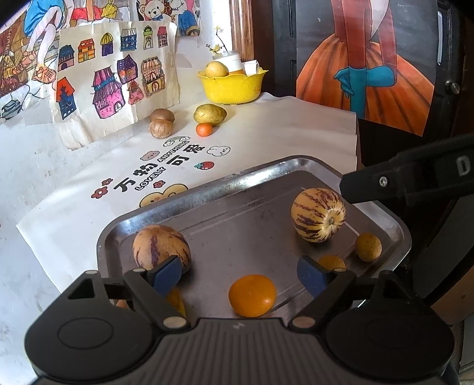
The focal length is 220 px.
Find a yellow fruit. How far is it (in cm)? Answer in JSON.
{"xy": [318, 210], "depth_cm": 18.3}
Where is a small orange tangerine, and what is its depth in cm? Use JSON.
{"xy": [252, 294], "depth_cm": 14.9}
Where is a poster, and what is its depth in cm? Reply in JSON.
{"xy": [367, 56], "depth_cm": 59.7}
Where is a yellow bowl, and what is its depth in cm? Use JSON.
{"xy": [236, 88], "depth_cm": 54.6}
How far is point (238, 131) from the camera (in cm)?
44.9
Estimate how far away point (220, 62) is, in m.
0.51
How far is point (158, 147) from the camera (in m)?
0.41
